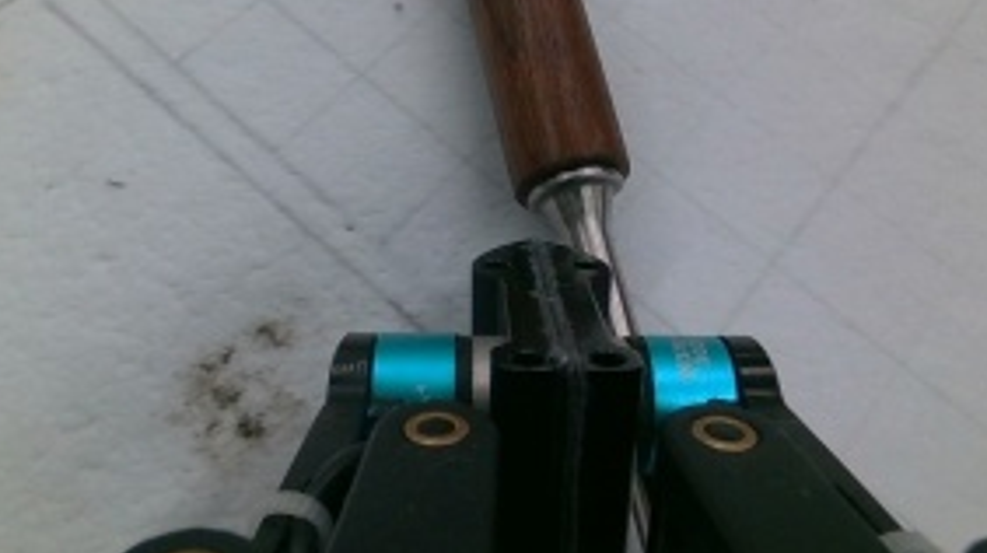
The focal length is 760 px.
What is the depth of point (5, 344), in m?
0.108
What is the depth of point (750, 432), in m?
0.070
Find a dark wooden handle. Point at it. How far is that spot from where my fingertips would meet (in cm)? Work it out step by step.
Where the fingertips would meet: pixel (526, 323), depth ~ 11.4 cm
Dark wooden handle: pixel (547, 82), depth ~ 10.3 cm
Ahead = object depth - fingertip depth = 10.3 - 11.4 = -1.1 cm
Right of the fingertips ~ 0.2 cm
Down from the fingertips ~ -3.3 cm
Straight-line distance = sqrt(ahead**2 + right**2 + down**2) = sqrt((-1.1)**2 + 0.2**2 + (-3.3)**2) = 3.5 cm
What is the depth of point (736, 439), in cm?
7.0
